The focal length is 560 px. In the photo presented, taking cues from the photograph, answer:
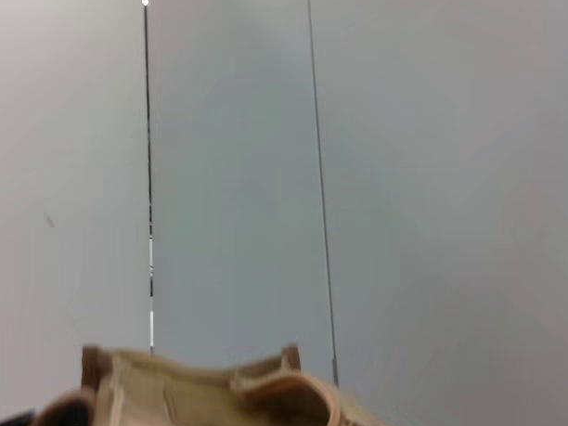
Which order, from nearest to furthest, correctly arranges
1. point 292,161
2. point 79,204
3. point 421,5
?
point 421,5 < point 292,161 < point 79,204

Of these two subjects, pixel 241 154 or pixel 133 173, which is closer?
pixel 241 154

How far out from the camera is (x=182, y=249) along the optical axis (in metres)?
0.906

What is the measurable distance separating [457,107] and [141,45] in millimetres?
656

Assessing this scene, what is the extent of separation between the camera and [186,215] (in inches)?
35.71

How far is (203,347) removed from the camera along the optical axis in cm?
84.5

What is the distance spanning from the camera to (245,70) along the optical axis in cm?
83.7

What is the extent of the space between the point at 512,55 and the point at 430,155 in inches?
4.74

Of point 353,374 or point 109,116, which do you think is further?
point 109,116

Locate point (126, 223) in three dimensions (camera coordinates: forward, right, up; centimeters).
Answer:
(94.3, -26.2, -1.7)

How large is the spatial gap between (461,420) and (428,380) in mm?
47

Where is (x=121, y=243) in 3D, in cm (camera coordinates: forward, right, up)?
(93.0, -26.8, -5.0)

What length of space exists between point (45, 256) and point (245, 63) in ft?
1.354

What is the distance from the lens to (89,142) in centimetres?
92.1

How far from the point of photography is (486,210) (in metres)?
0.528

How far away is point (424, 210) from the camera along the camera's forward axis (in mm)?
578

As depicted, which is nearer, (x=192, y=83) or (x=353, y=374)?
(x=353, y=374)

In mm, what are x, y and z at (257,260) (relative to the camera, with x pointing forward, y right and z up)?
(779, -37, -66)

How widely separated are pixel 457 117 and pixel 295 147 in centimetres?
24.5

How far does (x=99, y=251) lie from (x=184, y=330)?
0.608ft

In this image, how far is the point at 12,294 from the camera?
31.65 inches

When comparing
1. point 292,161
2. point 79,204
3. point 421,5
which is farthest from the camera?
point 79,204

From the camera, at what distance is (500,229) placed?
51.6 cm
